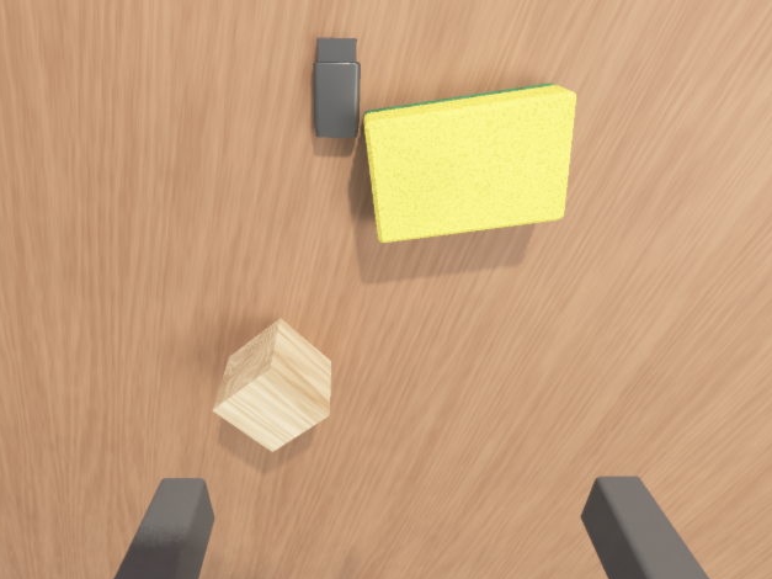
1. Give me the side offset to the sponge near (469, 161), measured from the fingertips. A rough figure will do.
Right 43mm
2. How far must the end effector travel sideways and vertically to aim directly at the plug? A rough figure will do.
Left 17mm; up 63mm
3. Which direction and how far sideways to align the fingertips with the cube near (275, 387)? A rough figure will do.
Left 53mm
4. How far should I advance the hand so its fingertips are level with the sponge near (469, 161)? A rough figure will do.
~149mm
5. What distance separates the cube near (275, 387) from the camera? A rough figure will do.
~262mm
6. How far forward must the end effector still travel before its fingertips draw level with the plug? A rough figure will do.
~166mm
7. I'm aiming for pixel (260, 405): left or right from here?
Left
